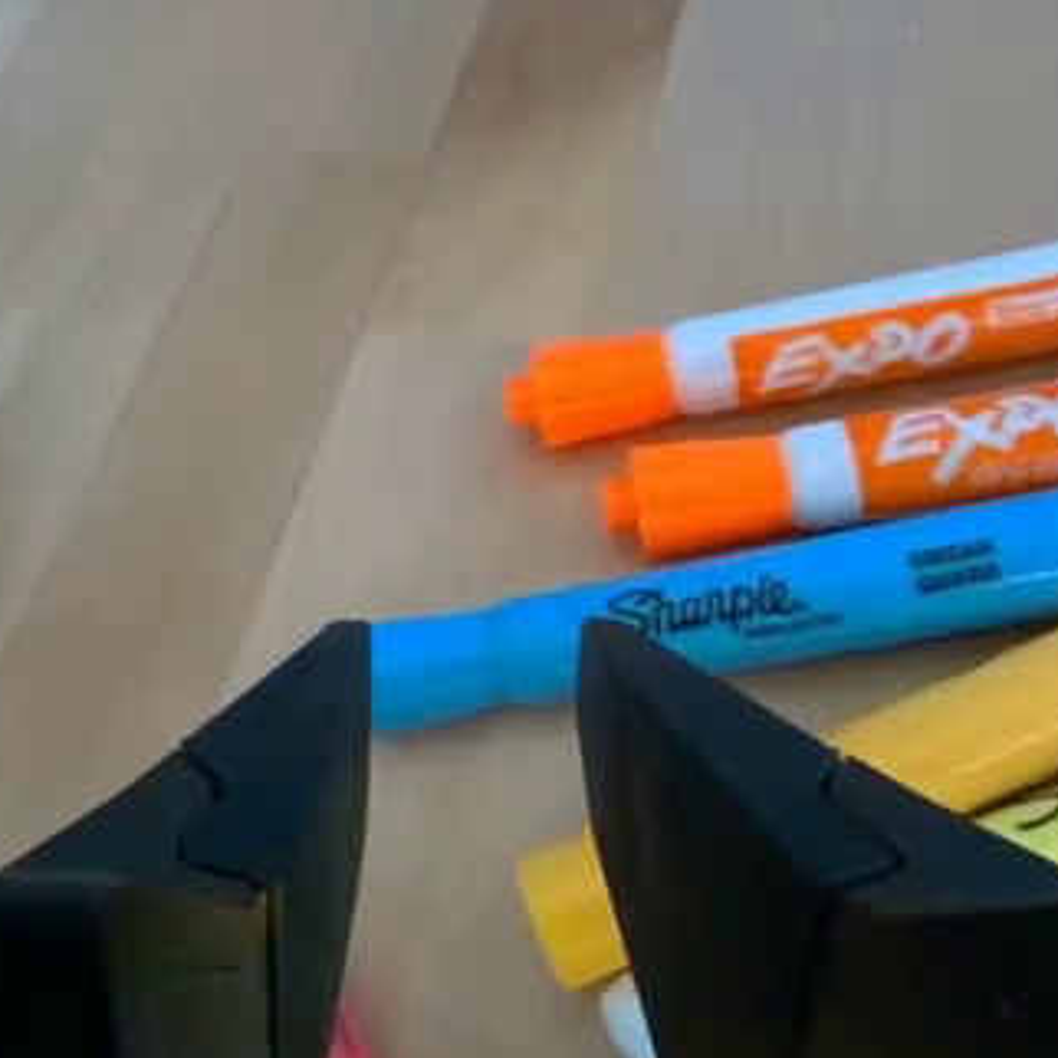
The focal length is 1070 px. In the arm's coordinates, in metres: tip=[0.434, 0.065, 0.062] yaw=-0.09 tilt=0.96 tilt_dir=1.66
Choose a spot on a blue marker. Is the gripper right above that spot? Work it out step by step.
Blue marker: at (763, 602)
Where the gripper would land: (553, 832)
Error right in the image ~ 0.035 m
Error up in the image ~ 0.028 m
Image right, in the arm's axes = (cos(yaw), sin(yaw)) = (cos(-0.09), sin(-0.09)) = (0.996, -0.090)
Image up, in the arm's axes = (-sin(yaw), cos(yaw)) = (0.090, 0.996)
Move = error right * image right + error up * image up = 0.035 * (0.996, -0.090) + 0.028 * (0.090, 0.996) = (0.037, 0.025) m
New position = tip + move = (0.434, 0.065) + (0.037, 0.025) = (0.471, 0.090) m
Length of the move = sqrt(0.037**2 + 0.025**2) = 0.045 m
Lined up (within 0.02 m)? 0.045 >= 0.02, so no
